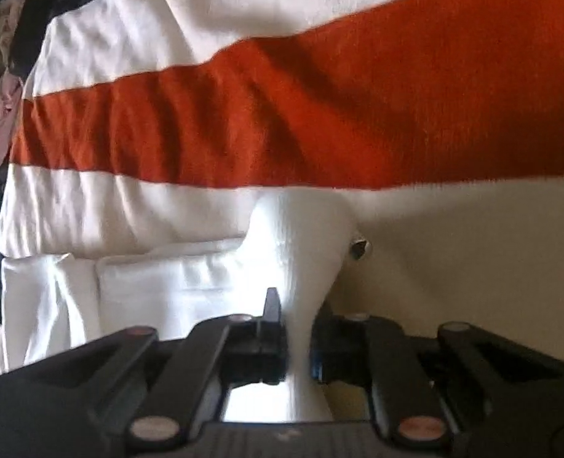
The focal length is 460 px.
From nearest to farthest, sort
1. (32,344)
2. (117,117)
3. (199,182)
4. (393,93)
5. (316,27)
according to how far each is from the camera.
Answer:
(393,93), (316,27), (199,182), (117,117), (32,344)

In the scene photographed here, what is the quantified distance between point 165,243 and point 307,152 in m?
0.119

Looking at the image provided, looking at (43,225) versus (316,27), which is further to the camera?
(43,225)

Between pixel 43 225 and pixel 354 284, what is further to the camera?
pixel 43 225

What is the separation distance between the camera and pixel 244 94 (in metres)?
0.250

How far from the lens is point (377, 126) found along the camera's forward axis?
0.187m

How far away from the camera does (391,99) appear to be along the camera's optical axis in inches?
7.21

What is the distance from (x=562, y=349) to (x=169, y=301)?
0.662ft

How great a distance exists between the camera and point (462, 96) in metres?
0.161

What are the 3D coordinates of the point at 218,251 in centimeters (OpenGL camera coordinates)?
(-3.3, -1.2, -23.5)

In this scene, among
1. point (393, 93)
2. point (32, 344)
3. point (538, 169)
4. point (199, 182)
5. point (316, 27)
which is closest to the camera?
point (538, 169)

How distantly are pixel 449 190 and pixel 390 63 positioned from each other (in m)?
0.063

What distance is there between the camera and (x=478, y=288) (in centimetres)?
15.1

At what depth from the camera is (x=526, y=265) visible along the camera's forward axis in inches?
5.47

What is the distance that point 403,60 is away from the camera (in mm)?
180

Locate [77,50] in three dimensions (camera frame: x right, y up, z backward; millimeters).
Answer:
(-222, 188, -433)

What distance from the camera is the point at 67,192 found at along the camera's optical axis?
40.8 cm

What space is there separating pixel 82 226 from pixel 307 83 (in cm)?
25.7

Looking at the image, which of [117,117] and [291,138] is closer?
[291,138]

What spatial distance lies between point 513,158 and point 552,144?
0.59 inches

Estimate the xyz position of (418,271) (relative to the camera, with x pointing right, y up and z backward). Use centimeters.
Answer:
(5.1, -1.6, -16.8)

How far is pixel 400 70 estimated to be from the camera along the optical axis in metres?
0.181
